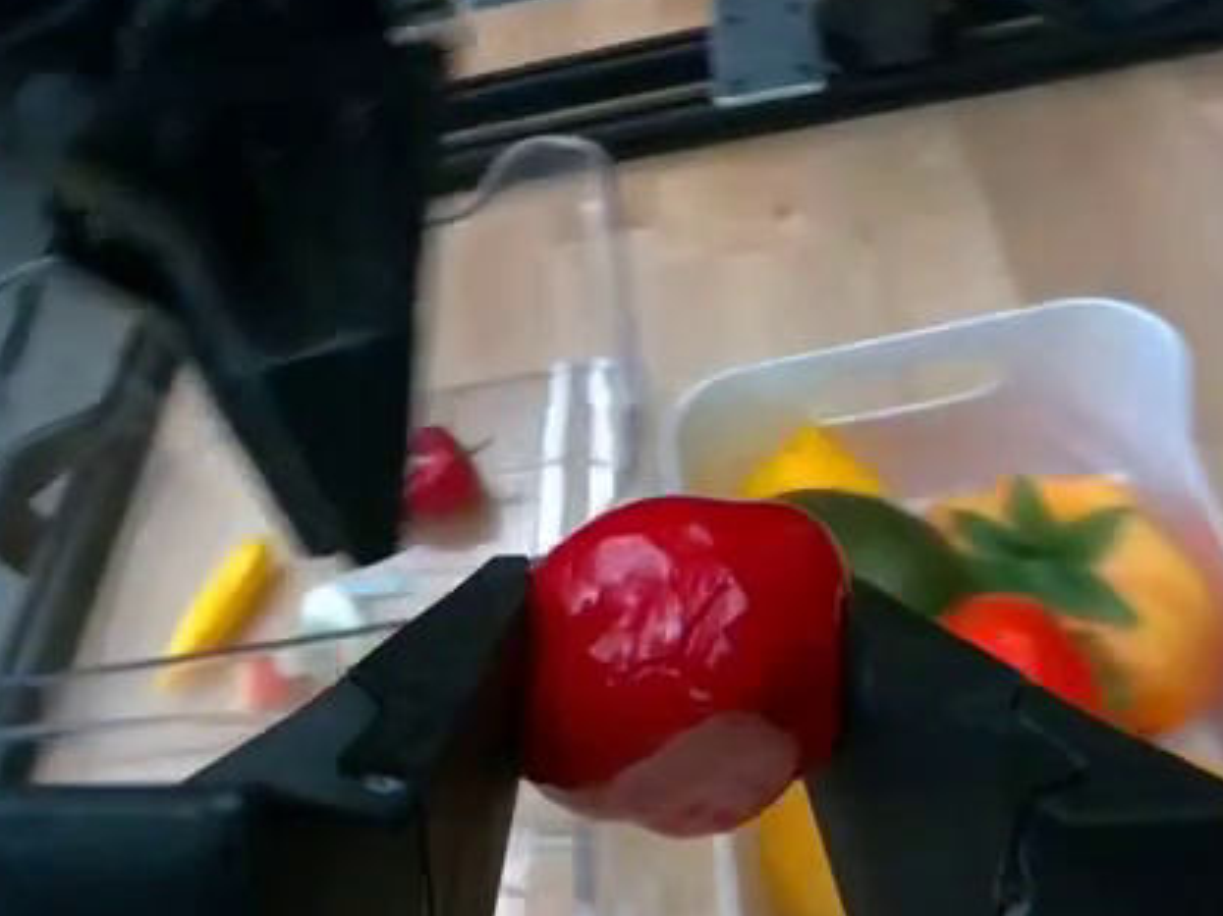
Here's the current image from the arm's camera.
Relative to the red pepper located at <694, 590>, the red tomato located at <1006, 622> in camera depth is farther.
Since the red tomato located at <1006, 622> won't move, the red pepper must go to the right in the image to meet it.
